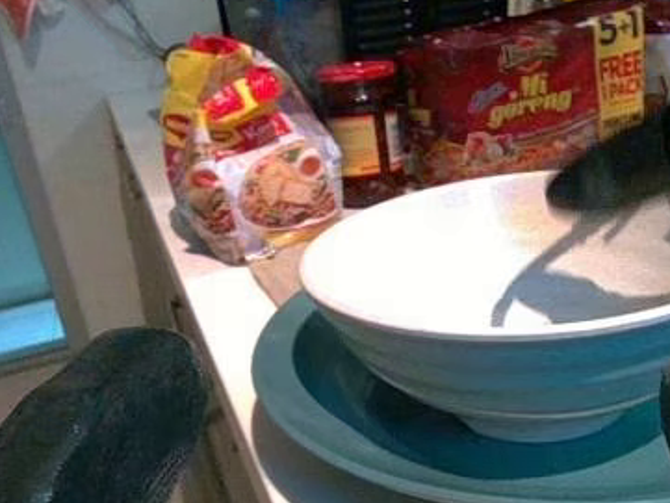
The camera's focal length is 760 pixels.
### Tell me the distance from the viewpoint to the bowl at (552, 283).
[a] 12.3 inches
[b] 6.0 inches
[a] 12.3 inches

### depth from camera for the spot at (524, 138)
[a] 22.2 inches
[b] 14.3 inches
[a] 22.2 inches

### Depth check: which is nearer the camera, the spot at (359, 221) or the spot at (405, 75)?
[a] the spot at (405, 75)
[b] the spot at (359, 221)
[b] the spot at (359, 221)

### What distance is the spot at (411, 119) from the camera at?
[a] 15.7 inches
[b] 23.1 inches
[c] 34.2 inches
[b] 23.1 inches

